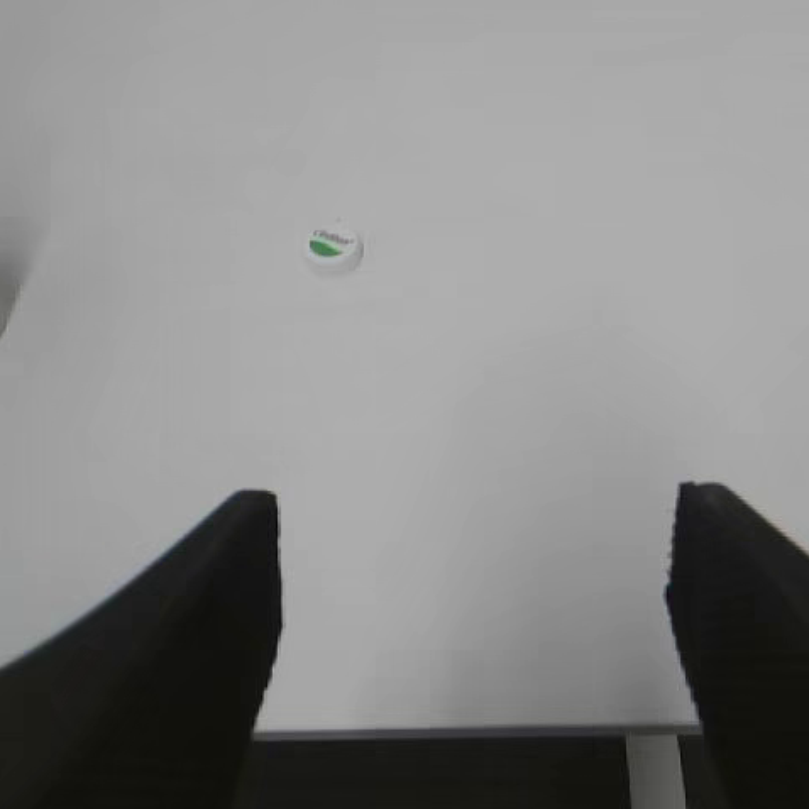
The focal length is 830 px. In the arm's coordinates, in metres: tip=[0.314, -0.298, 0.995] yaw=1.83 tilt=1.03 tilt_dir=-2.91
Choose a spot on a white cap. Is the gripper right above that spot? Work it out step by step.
White cap: at (335, 249)
Spot straight below the gripper: (448, 791)
Offset right in the image: about -0.064 m
Offset up in the image: about 0.267 m
Image right, in the arm's axes = (cos(yaw), sin(yaw)) = (cos(1.83), sin(1.83)) = (-0.256, 0.967)
Image up, in the arm's axes = (-sin(yaw), cos(yaw)) = (-0.967, -0.256)
Move = offset right * image right + offset up * image up = -0.064 * (-0.256, 0.967) + 0.267 * (-0.967, -0.256) = (-0.242, -0.130) m
Target = tip + move = (0.314, -0.298) + (-0.242, -0.130) = (0.072, -0.428) m
Distance to move = sqrt((-0.242)^2 + (-0.130)^2) = 0.275 m
Lined up (within 0.02 m)? 0.275 >= 0.02, so no
